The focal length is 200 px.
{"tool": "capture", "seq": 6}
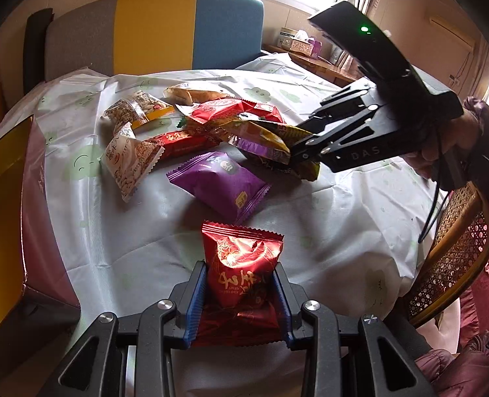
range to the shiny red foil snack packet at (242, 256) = 105 millimetres.
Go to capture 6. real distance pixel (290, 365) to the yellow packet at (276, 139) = 171 millimetres.
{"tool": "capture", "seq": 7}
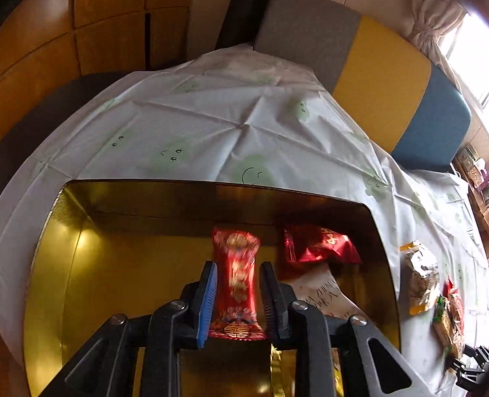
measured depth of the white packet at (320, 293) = 133 millimetres.
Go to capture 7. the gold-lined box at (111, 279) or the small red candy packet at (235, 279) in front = The small red candy packet.
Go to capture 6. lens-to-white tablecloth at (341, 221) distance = 172 millimetres.
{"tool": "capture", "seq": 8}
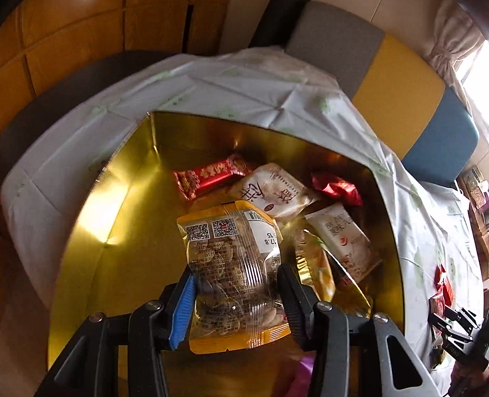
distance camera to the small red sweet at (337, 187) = 204 millimetres.
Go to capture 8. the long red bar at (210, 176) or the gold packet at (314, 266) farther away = The long red bar.
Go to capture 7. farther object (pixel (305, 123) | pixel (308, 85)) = Pixel (308, 85).
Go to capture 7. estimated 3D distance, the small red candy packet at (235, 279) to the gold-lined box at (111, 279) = 110 millimetres.
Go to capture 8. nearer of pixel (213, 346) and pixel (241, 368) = Pixel (213, 346).
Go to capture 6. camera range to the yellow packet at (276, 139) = 163 millimetres.
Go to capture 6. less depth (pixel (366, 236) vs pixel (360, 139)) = Pixel (360, 139).
